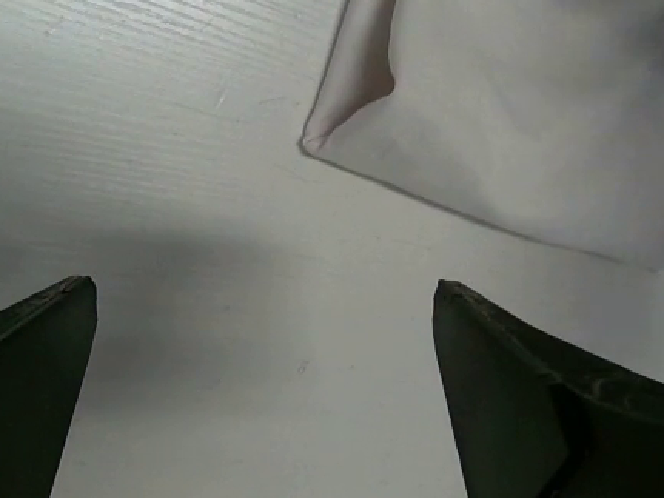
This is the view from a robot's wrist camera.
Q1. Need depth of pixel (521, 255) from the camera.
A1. ~30.9 cm.

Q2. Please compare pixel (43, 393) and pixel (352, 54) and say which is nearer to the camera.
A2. Pixel (43, 393).

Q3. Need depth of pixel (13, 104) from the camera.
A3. ~18.1 cm.

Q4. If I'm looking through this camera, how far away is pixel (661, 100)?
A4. ~32.2 cm.

